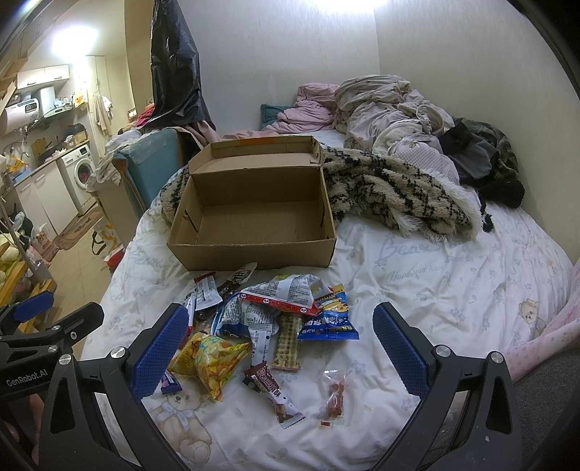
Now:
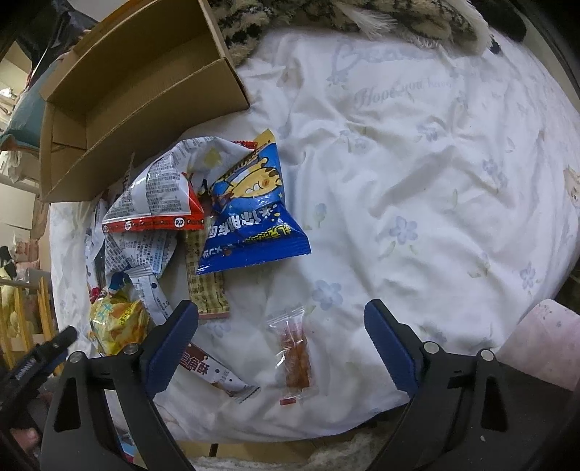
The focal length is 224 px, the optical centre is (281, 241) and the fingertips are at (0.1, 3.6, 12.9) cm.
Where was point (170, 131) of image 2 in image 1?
[279, 261]
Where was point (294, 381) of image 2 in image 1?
[334, 409]
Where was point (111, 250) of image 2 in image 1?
[235, 309]
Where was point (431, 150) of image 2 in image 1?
[421, 305]
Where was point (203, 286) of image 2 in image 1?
[289, 350]
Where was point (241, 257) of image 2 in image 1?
[325, 335]
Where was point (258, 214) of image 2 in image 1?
[337, 319]
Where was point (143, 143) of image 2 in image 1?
[263, 259]
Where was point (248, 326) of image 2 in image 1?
[308, 379]
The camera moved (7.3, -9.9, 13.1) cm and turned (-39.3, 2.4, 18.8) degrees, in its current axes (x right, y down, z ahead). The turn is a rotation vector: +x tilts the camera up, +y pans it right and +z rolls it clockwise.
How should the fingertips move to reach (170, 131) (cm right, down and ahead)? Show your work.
Same point in image 1: (279, 261)
Lens distortion: too large to triangulate
Depth by eye ~ 19.3 cm
Right of the camera ~ -11.6 cm
Down from the camera ~ -11.5 cm
Offset = (right, down, depth) - fingertips = (-11.6, -11.5, 19.3) - (0.1, 3.6, 12.9) = (-11.7, -15.1, 6.4) cm
If I closed now, would that point be between the fingertips? no
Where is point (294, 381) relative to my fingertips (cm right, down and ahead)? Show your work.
Same point in image 1: (334, 409)
Lens distortion: too large to triangulate
Depth by eye ~ 13.7 cm
Right of the camera ~ 1.0 cm
Down from the camera ~ 10.1 cm
Offset = (right, down, depth) - fingertips = (1.0, 10.1, 13.7) - (0.1, 3.6, 12.9) = (0.9, 6.5, 0.8) cm
If I closed now, would that point be between the fingertips? no
